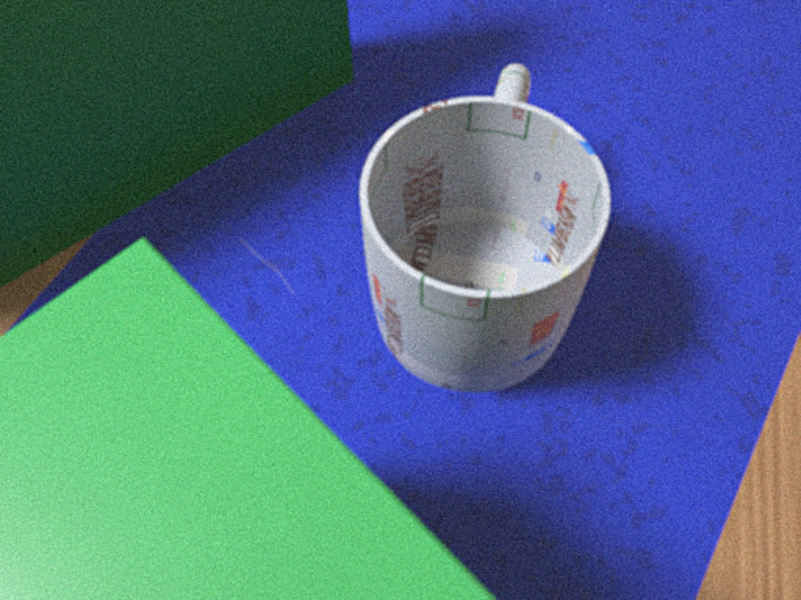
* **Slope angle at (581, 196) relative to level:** 89 degrees
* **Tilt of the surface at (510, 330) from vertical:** 1 degree
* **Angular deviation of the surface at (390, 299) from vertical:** 1 degree
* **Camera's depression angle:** 60 degrees
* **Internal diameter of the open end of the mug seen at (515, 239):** 68 millimetres
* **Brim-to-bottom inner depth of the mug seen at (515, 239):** 61 millimetres
